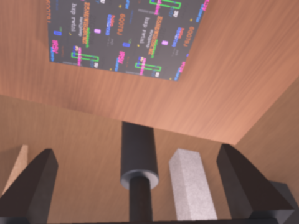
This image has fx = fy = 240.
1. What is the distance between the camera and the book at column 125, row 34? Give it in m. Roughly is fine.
0.32 m
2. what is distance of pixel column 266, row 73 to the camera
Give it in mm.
398 mm
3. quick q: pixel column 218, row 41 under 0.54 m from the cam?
yes
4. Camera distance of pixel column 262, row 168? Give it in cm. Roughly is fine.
196 cm
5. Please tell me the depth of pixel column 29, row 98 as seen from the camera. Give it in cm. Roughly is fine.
40 cm
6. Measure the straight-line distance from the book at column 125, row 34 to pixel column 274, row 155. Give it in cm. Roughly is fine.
186 cm
